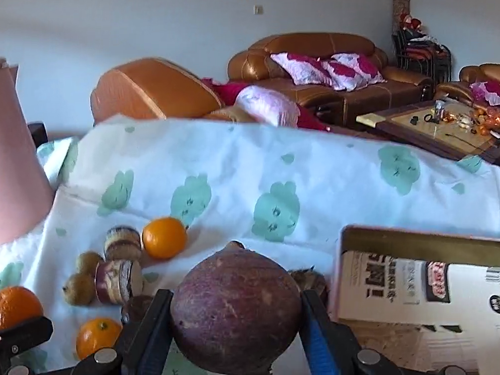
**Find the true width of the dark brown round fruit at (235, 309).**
42 mm

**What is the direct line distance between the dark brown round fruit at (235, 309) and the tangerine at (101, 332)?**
111 mm

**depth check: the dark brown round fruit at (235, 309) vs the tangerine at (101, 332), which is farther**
the tangerine

